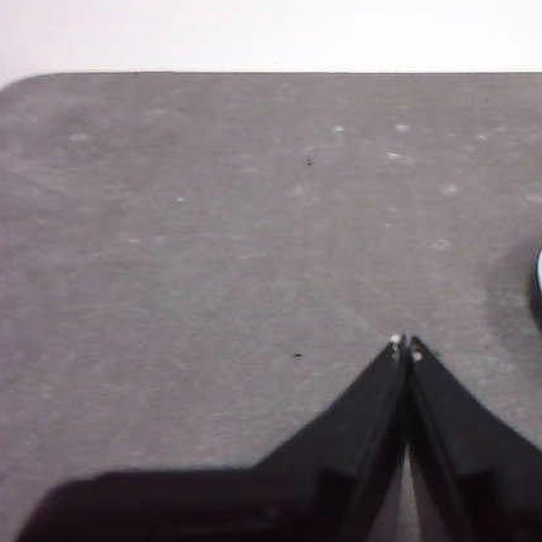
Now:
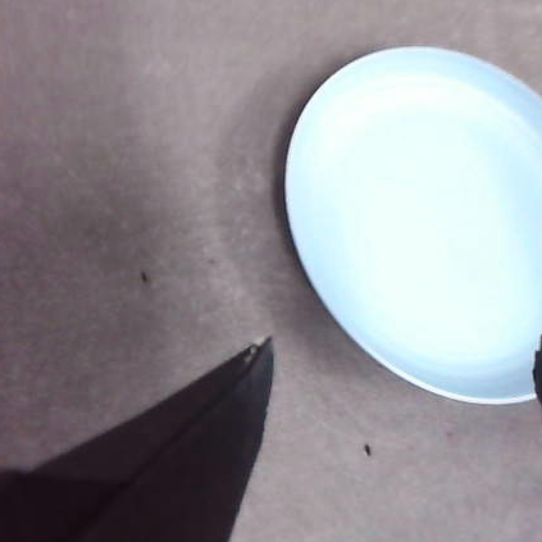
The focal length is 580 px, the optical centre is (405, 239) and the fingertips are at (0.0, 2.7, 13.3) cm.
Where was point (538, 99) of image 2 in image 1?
out of view
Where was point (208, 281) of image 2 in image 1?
[484, 358]
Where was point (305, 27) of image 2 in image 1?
out of view
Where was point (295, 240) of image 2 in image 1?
out of view
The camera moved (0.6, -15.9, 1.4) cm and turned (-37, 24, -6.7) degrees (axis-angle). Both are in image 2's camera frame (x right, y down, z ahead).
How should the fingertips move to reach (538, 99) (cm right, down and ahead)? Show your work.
Same point in image 1: out of view, so can't triangulate
Depth by eye ≈ 36.1 cm
Right of the camera = (x − centre x) × depth ÷ focal length = (538 − 405) × 36.1 ÷ 580 = 8.3 cm
Down from the camera = (y − centre y) × depth ÷ focal length = (99 − 239) × 36.1 ÷ 580 = -8.7 cm
Offset = (right, down, depth) − fingertips = (8.3, -8.7, 36.1) − (0.0, 2.7, 13.3) = (8.3, -11.4, 22.8) cm
Is that point where the fingertips would close? no
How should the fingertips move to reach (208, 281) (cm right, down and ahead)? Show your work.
Same point in image 1: (484, 358)
Lens distortion: small
Corrected for the turn = (484, 358) rotated by (37, -24, 6.7) degrees = (232, -52)
Disparity in y = -52 − 281 = -333 px
Pixels from centre = -52 − 239 = -291 px
Depth = (focal length × move down − pixels from centre × move ahead) ÷ disparity = (580 × (-15.9) − (-291) × 1.4) ÷ (-333) = (-9222 − (-407.4)) ÷ (-333) = -8814.6 ÷ (-333) = 26.5 cm
Right of the camera = (x − centre x) × depth ÷ focal length = (208 − 405) × 26.5 ÷ 580 = -9.0 cm
Down from the camera = (y − centre y) × depth ÷ focal length = (281 − 239) × 26.5 ÷ 580 = 1.9 cm
Offset = (right, down, depth) − fingertips = (-9.0, 1.9, 26.5) − (0.0, 2.7, 13.3) = (-9.0, -0.8, 13.2) cm
Is that point where the fingertips would close? no
